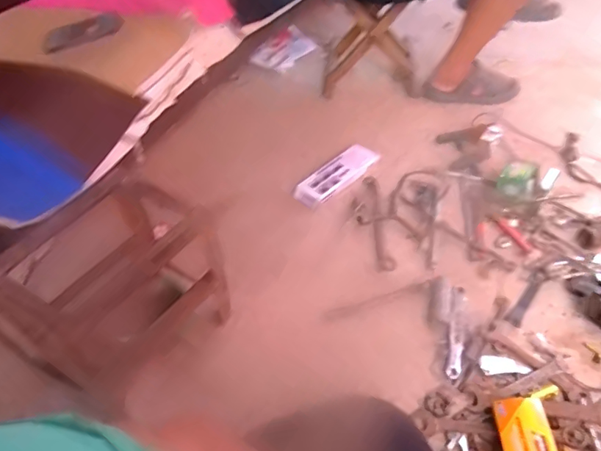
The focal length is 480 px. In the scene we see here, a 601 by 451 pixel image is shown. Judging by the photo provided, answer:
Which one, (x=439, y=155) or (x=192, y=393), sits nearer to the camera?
(x=192, y=393)

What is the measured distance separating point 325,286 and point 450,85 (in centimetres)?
72.9

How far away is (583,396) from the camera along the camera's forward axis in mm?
779

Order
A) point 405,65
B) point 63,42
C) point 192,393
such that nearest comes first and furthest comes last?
point 192,393
point 63,42
point 405,65

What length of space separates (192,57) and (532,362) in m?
0.943

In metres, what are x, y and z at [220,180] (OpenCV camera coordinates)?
(-0.192, -0.108, 1.147)

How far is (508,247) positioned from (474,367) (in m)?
0.295

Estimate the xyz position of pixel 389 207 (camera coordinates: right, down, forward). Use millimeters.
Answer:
(202, -41, 1099)

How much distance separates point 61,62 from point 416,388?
1.016 metres

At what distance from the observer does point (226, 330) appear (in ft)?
3.088

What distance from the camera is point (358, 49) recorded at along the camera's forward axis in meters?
1.403

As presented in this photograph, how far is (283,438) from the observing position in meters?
0.468

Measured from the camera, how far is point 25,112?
1.046m

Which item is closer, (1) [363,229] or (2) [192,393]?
(2) [192,393]

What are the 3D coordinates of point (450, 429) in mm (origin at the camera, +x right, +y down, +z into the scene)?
(241, 329, 775)

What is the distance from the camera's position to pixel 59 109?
3.604 feet

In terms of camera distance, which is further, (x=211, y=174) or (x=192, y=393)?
(x=211, y=174)

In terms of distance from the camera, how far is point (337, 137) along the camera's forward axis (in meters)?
1.273

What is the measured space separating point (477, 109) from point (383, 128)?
0.892 ft

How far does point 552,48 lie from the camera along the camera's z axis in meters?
1.661

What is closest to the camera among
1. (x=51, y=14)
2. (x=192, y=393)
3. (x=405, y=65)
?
(x=192, y=393)

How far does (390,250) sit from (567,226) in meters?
0.394

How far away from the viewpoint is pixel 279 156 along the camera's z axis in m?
1.206
